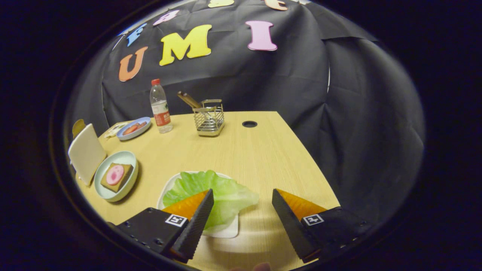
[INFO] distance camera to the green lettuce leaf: 16.0 cm
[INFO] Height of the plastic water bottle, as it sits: 23.2 cm
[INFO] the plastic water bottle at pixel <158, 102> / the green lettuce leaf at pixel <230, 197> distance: 40.9 cm
